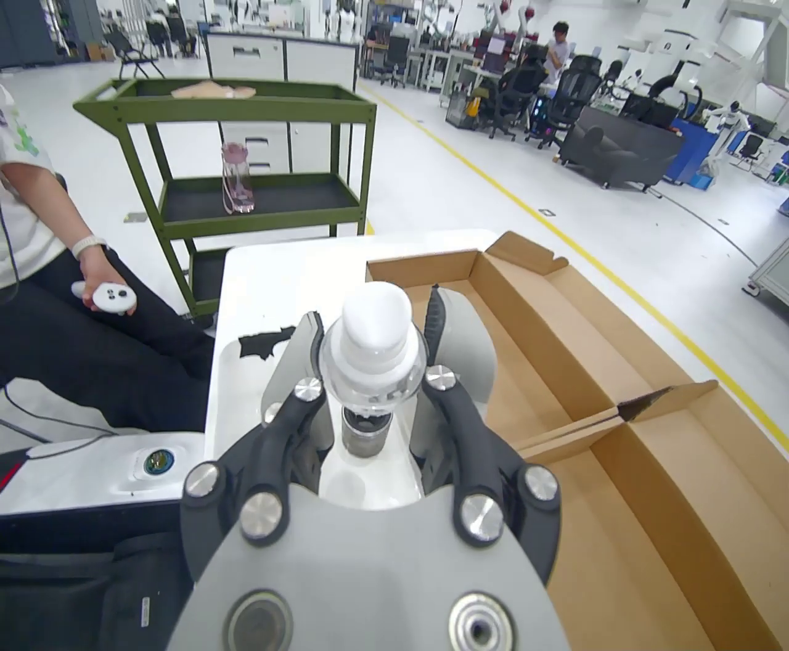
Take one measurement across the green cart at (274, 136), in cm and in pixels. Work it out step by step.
Physical size ~ 70.8 cm
Endpoints: (144, 205), (355, 94)
Size in pixels = sqrt((355 - 144)**2 + (205 - 94)**2) = 238 px
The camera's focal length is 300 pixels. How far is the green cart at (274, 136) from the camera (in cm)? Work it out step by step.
Depth = focal length * physical size / size in pixels = 300 * 70.8 / 238 = 89.2 cm
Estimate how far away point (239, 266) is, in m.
0.548
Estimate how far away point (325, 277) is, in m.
0.543
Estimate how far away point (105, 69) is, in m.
3.775
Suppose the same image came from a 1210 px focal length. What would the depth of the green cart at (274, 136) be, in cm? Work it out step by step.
Depth = focal length * physical size / size in pixels = 1210 * 70.8 / 238 = 359.9 cm
